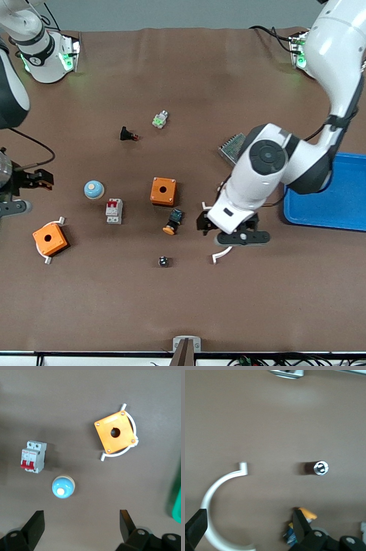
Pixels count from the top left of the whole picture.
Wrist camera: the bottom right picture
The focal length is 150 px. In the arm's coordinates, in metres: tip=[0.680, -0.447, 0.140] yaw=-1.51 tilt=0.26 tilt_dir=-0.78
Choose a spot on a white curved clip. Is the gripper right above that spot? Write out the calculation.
White curved clip: at (209, 494)
Spot straight below the gripper: (241, 497)
Offset right in the picture ≈ -0.060 m
Offset up in the picture ≈ 0.011 m
Picture right, in the arm's axes = (cos(yaw), sin(yaw)) = (cos(-1.51), sin(-1.51)) = (0.061, -0.998)
Picture up, in the arm's axes = (-sin(yaw), cos(yaw)) = (0.998, 0.061)
Move = offset right · picture right + offset up · picture up = -0.060 · (0.061, -0.998) + 0.011 · (0.998, 0.061) = (0.007, 0.061) m
Target = tip + move = (0.680, -0.447) + (0.007, 0.061) = (0.687, -0.386) m
Length of the move = √(0.007² + 0.061²) = 0.061 m
Lined up (within 0.02 m)? 0.061 ≥ 0.02, so no
